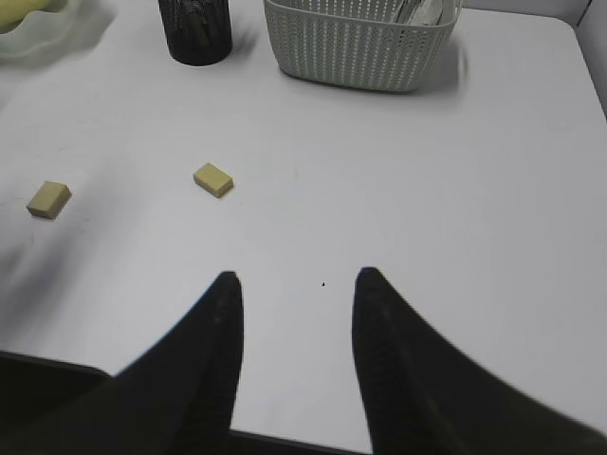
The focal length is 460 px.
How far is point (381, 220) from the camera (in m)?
0.403
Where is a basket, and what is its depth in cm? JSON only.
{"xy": [360, 43], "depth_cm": 45.4}
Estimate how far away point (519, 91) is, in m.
0.514
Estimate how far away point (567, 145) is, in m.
0.463
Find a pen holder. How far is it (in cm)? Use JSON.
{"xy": [196, 28], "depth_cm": 50.7}
